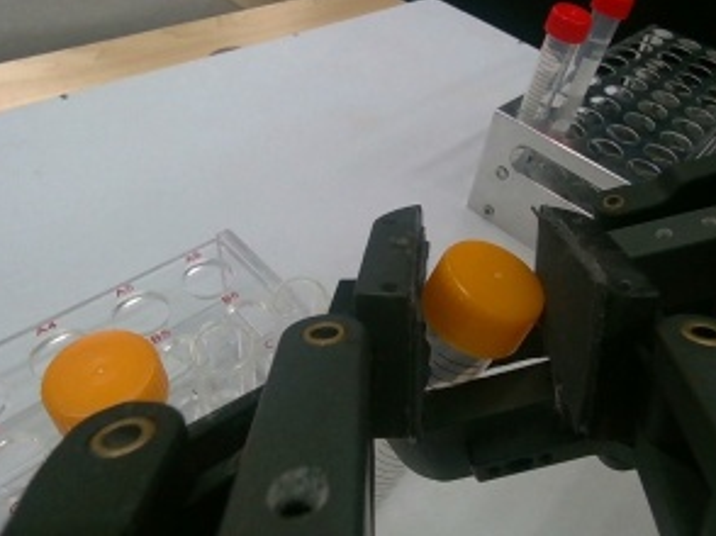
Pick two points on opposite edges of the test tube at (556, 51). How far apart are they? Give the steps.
True size ~ 6.5 cm
Edges: (529, 124), (575, 5)
Size in the image = sqrt((575 - 529)**2 + (124 - 5)**2) = 128 px
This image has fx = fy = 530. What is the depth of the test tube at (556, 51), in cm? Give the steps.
Distance from the camera = focal length * true size / size in the image = 530 * 6.5 / 128 = 26.9 cm
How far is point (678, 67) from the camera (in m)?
0.382
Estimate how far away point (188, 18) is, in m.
1.923
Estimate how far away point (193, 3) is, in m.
2.006
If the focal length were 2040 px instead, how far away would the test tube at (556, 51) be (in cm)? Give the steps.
Distance from the camera = focal length * true size / size in the image = 2040 * 6.5 / 128 = 103.6 cm
